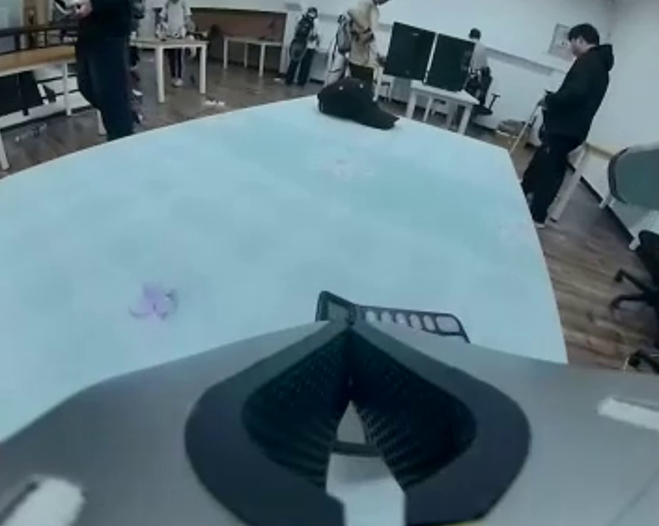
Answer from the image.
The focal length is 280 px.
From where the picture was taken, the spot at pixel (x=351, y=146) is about 0.61 m away.
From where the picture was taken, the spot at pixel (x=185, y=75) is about 3.87 m away.
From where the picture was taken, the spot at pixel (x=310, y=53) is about 4.07 m away.
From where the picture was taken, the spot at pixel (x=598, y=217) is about 2.26 m away.
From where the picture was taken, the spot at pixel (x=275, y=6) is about 4.05 m away.
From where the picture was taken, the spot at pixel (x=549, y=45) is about 2.79 m away.
